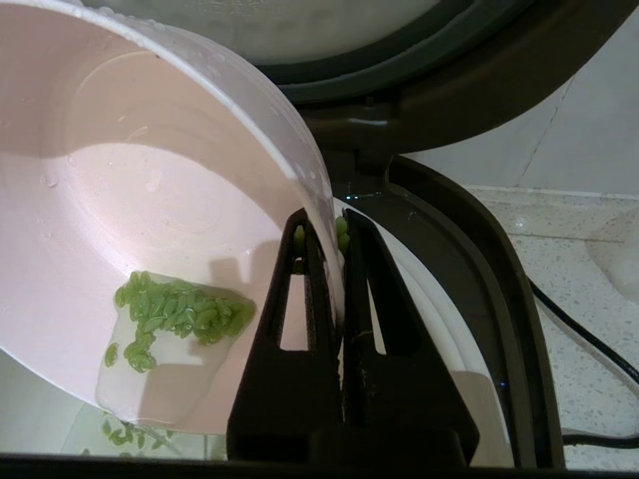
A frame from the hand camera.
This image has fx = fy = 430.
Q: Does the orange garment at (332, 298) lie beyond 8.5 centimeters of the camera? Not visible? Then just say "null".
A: null
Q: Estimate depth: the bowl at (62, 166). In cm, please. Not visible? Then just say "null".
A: 17 centimeters
